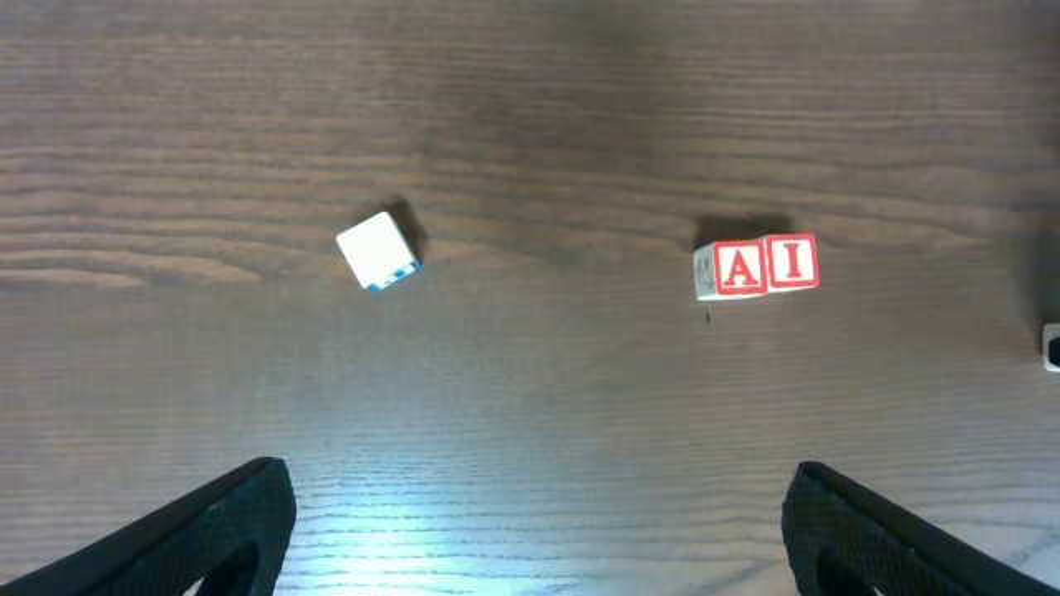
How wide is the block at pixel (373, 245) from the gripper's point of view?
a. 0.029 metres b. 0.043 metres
a. 0.029 metres

